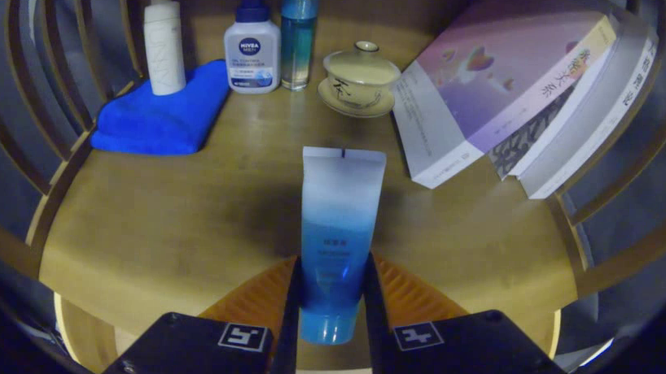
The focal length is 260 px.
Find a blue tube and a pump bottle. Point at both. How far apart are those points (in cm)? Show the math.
Blue tube: at (336, 240), depth ≈ 11.5 cm
Pump bottle: at (252, 49), depth ≈ 23.9 cm
Offset across the image ≈ 19.0 cm
Depth offset = 23.9 - 11.5 = 12.4 cm
Total distance = sqrt(offset across the image^2 + depth offset^2) = sqrt(19.0^2 + 12.4^2) = 22.7 cm
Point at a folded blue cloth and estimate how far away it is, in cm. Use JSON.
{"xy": [163, 114], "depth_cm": 21.6}
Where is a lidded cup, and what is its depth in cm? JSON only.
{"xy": [361, 79], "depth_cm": 24.5}
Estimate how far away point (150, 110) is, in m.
0.216
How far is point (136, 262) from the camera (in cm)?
13.3
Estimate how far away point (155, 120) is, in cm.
20.7
